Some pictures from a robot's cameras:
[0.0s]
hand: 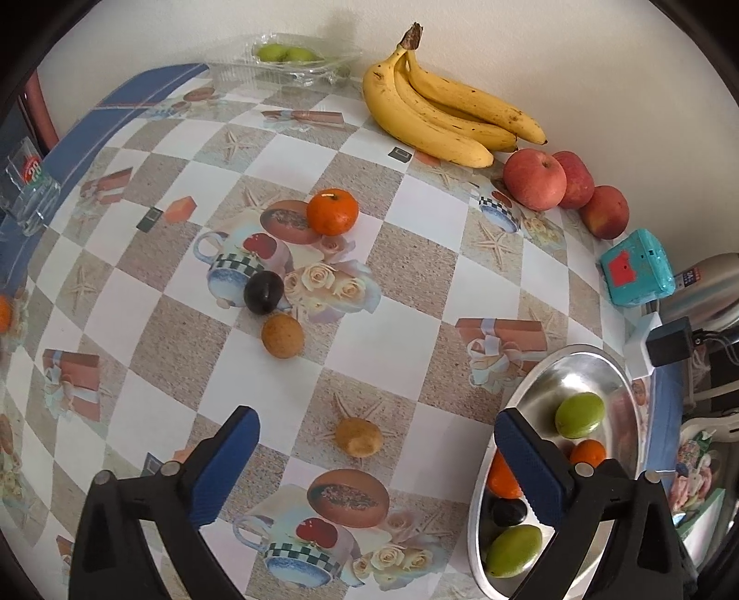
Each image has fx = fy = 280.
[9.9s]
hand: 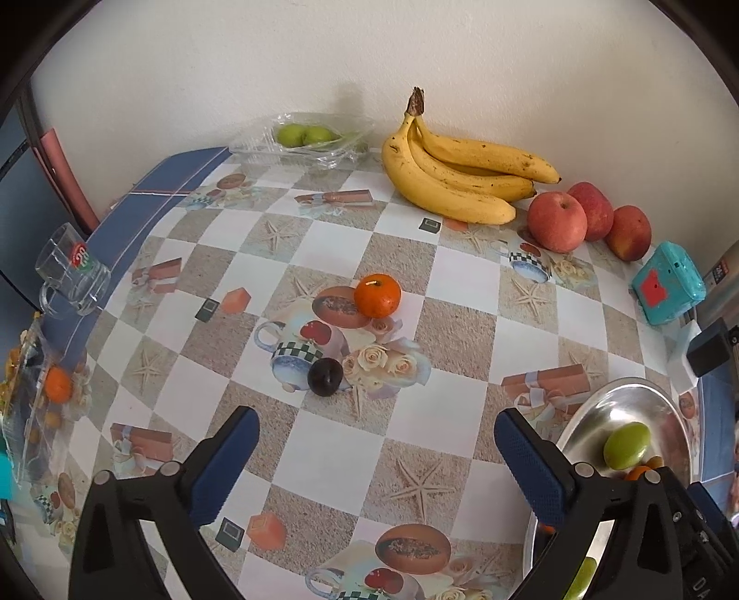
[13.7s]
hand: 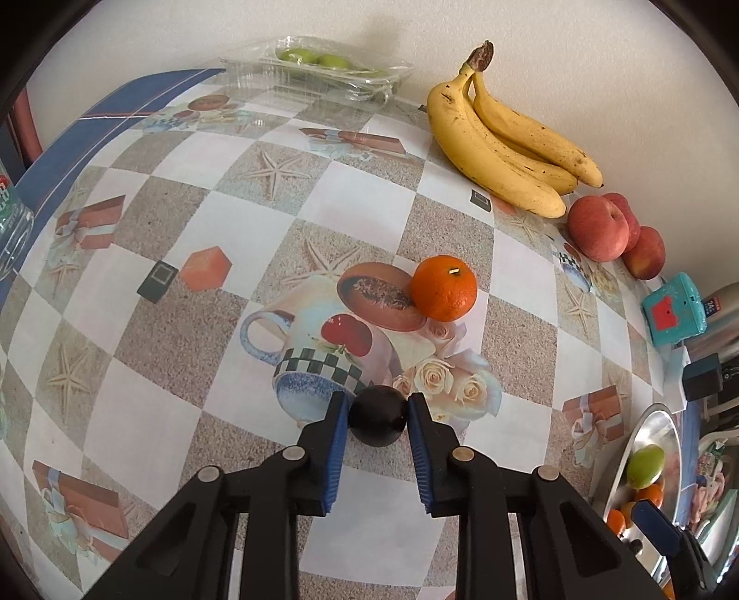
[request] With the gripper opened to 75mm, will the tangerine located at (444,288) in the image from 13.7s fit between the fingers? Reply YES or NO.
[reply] YES
